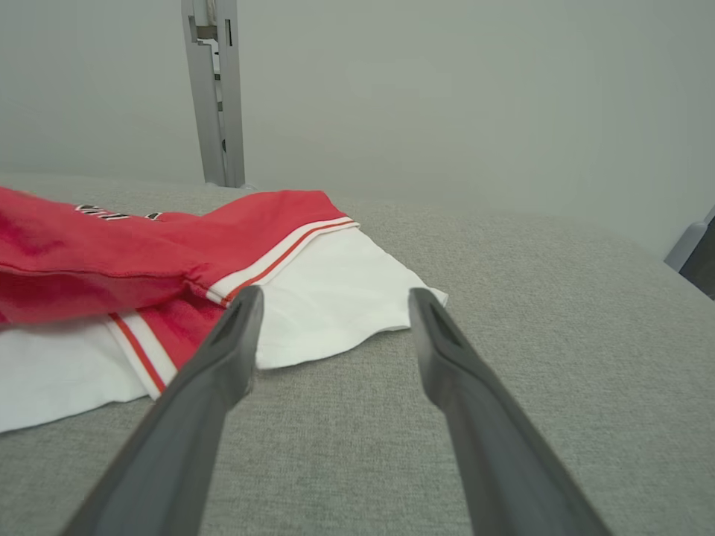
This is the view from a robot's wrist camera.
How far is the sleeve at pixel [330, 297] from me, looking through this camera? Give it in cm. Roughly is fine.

23

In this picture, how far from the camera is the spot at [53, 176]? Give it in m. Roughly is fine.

0.36

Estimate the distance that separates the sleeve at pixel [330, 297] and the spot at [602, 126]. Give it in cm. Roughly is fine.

67

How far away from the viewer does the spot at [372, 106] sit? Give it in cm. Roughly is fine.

61

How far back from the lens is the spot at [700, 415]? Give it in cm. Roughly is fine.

22

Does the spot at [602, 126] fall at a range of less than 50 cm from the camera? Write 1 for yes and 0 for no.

0

